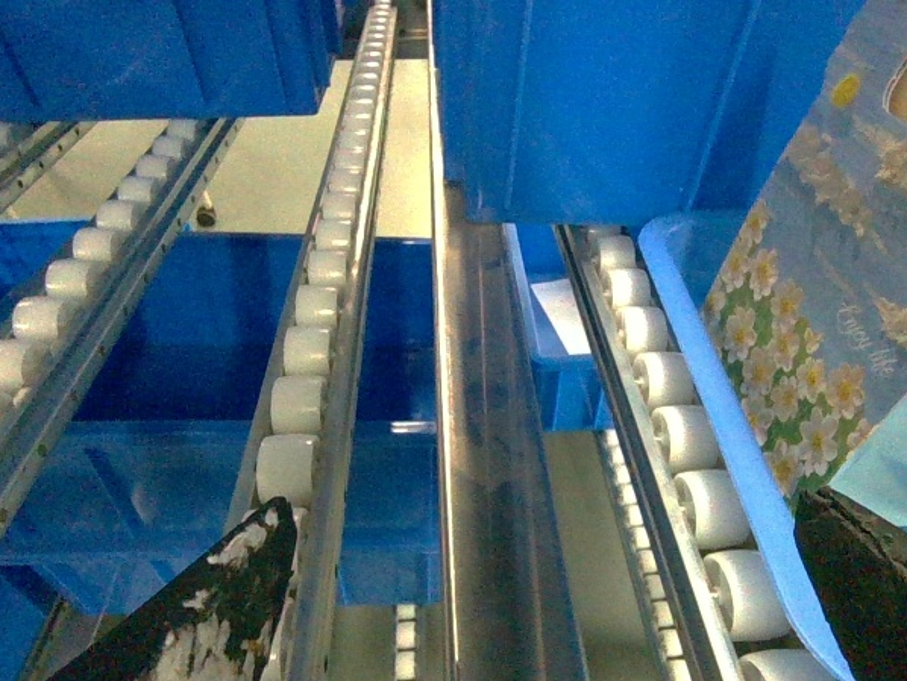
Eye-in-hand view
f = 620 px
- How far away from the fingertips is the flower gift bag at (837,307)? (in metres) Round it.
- 0.16 meters
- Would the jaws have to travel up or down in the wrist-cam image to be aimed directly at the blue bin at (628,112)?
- up
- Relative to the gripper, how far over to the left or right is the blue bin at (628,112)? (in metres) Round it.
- 0.05 meters to the right
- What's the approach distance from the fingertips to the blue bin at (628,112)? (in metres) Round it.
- 0.25 meters
